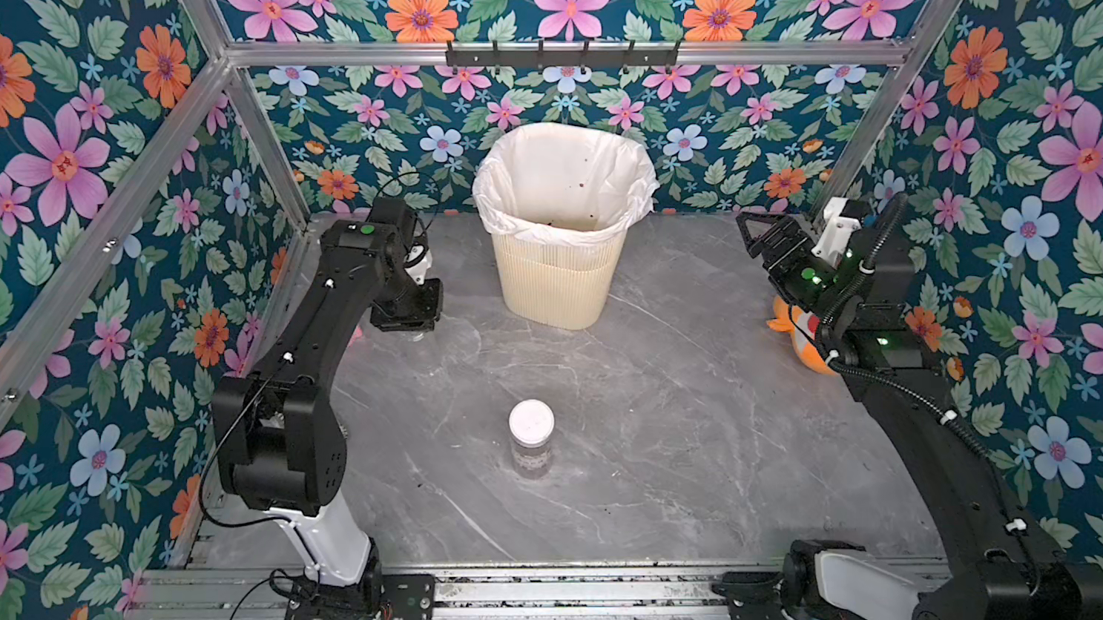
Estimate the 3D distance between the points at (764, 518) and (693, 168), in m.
0.69
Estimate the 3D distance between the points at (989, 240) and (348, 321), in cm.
92.3
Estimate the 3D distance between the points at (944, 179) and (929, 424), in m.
0.60
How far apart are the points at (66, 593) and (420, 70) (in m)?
0.90
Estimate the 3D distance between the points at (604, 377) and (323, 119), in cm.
73.0
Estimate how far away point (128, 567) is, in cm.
75.6
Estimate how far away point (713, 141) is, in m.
1.12
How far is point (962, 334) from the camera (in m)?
0.88
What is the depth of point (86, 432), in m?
0.69
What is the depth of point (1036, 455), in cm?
75.0
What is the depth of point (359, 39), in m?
0.94
